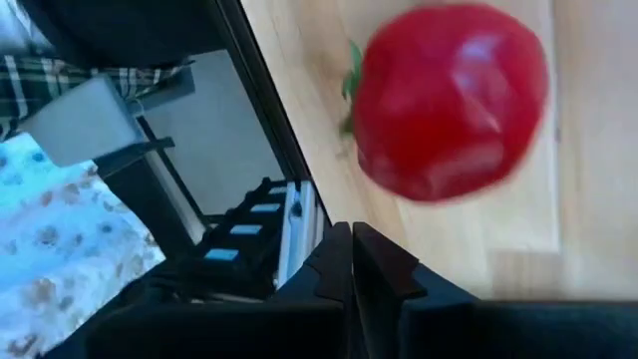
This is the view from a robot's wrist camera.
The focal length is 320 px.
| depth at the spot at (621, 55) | 113 millimetres. |
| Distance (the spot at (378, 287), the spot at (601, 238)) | 142 millimetres. |
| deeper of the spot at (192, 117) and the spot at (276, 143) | The spot at (192, 117). |
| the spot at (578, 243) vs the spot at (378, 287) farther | The spot at (578, 243). |
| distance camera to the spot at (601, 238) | 151 millimetres. |
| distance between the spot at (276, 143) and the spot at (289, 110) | 21 millimetres. |
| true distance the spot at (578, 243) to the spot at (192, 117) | 935 millimetres. |
